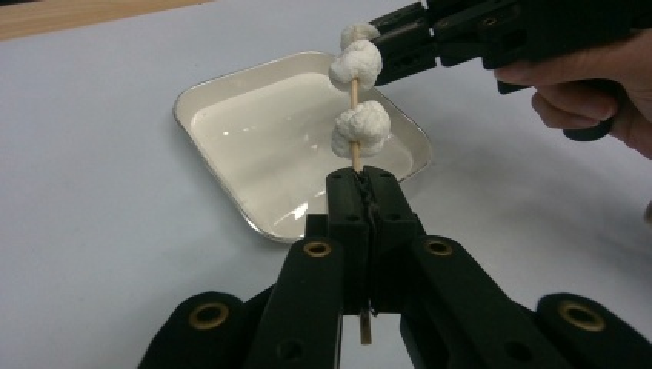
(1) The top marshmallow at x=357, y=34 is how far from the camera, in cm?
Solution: 18.0 cm
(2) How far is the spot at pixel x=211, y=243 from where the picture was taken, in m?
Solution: 0.199 m
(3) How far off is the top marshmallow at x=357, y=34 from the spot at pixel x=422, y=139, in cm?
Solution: 10.4 cm
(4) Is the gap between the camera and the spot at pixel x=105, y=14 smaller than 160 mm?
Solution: Nope
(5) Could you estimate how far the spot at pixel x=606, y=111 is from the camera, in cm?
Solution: 18.1 cm
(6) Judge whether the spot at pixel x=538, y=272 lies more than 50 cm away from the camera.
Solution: Nope
